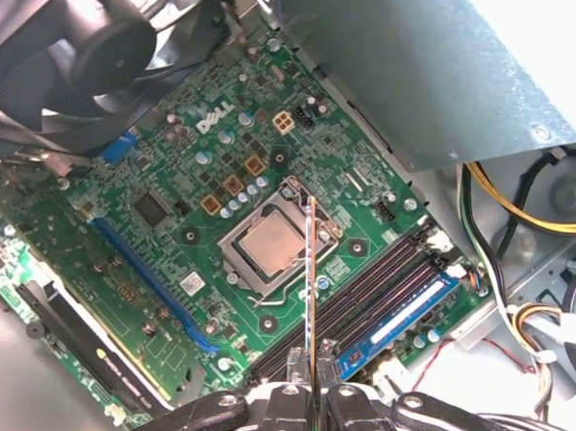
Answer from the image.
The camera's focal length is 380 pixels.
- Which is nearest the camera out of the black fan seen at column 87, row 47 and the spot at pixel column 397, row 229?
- the black fan seen at column 87, row 47
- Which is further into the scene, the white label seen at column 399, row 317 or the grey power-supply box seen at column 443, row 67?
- The white label is further away.
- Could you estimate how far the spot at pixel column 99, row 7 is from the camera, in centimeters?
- Somewhere near 12.4 centimeters.
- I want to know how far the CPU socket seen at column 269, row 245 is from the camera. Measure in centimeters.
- Around 23.7 centimeters.
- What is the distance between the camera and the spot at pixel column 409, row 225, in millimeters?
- It's roughly 242 millimeters from the lens.
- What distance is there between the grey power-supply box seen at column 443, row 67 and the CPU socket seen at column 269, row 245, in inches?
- It comes to 5.6 inches.
